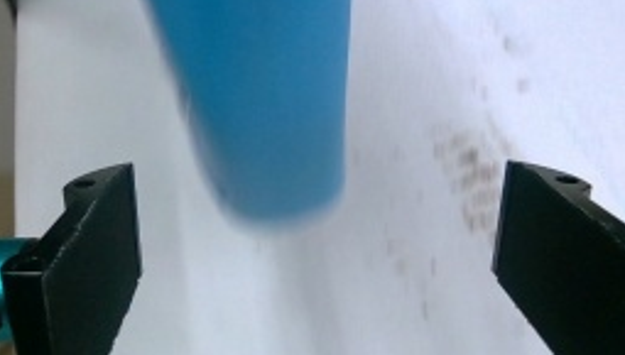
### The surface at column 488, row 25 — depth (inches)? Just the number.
12.8

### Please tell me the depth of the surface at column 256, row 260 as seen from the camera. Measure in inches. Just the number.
10.0

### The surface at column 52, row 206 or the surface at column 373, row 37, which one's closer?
surface at column 52, row 206

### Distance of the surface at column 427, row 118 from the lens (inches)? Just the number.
11.5

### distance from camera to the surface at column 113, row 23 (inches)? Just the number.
12.8

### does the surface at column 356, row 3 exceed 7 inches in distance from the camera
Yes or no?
yes

